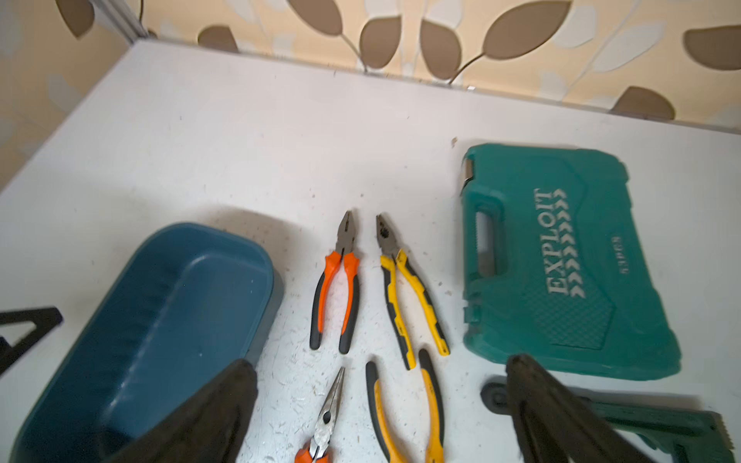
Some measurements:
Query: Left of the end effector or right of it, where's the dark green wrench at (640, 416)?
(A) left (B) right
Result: B
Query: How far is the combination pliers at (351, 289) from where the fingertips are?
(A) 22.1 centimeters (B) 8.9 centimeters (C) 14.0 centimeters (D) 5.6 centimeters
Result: A
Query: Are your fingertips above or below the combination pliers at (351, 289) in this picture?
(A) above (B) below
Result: B
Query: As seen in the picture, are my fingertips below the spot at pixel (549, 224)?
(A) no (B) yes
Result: B
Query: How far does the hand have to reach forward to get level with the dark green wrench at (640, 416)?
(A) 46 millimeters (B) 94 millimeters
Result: B
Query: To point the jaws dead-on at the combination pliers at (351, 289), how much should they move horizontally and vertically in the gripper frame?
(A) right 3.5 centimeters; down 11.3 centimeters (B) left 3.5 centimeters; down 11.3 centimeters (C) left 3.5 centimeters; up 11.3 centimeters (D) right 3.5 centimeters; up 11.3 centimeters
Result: B
